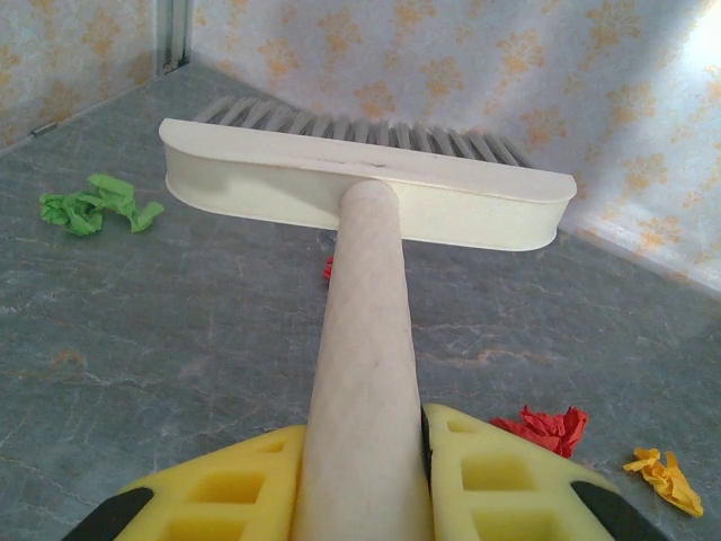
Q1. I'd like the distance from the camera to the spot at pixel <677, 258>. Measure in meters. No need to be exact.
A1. Estimated at 0.61 m.

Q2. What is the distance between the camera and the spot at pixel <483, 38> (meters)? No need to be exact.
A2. It's about 0.52 m away.

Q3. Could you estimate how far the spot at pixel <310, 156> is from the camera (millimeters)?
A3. Approximately 151 mm.

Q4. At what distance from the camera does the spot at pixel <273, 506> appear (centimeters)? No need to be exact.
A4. The camera is 6 cm from the spot at pixel <273, 506>.

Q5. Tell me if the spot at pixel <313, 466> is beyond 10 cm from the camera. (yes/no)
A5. no

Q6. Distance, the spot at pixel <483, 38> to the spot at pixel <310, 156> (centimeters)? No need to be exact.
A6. Around 47 cm.

